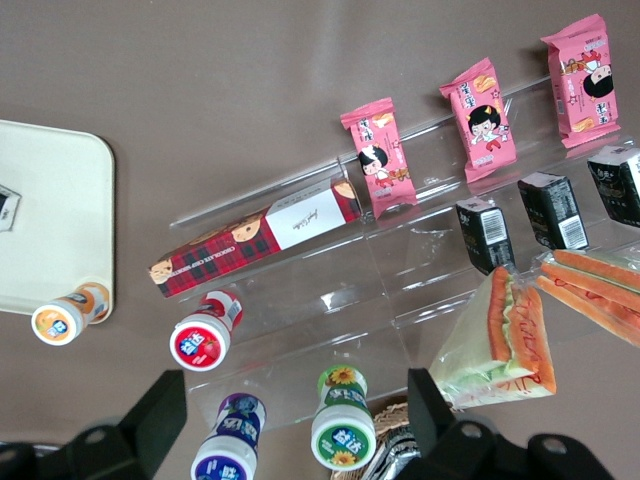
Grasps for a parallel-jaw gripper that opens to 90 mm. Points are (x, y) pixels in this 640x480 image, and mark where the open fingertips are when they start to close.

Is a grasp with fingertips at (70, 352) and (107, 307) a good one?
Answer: No

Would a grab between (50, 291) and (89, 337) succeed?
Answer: Yes

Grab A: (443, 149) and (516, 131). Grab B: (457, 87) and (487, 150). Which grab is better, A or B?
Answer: A

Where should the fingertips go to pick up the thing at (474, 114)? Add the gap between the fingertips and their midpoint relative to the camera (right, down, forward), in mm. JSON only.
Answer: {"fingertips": [[435, 130], [512, 110]], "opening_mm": 87, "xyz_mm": [169, -136, 434]}

